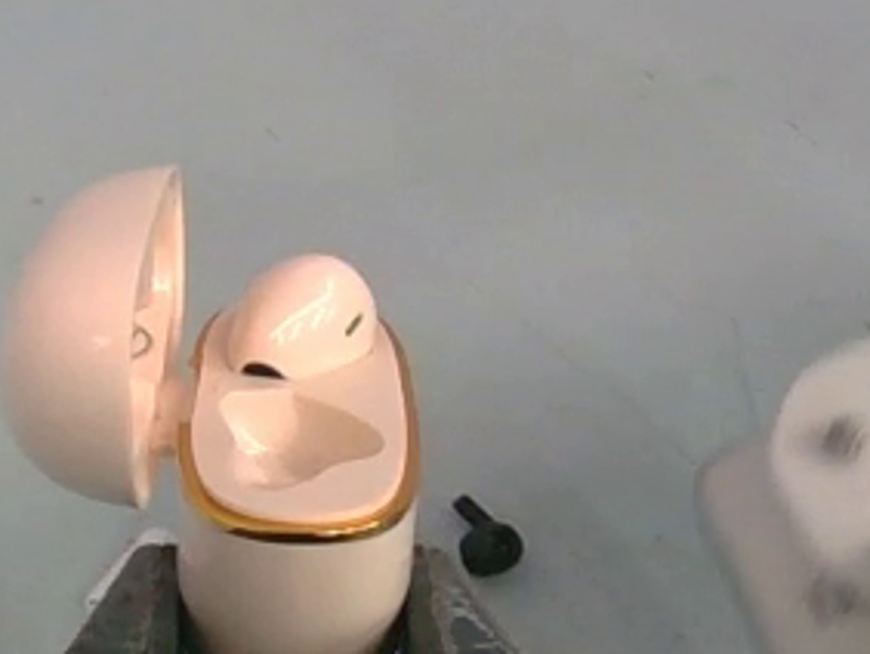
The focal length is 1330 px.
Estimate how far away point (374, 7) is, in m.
0.631
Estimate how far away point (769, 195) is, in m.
0.556
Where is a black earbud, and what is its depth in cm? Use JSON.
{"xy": [488, 547], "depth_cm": 39.0}
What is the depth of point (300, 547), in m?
0.113
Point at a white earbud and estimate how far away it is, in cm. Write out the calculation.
Location: (297, 322)
Edge pixels: (232, 316), (374, 316)
Apparent size = 374 - 232 = 142 px
Real size ≈ 1.5 cm
Distance = focal length × real size / apparent size = 1330 × 1.5 / 142 = 14.0 cm
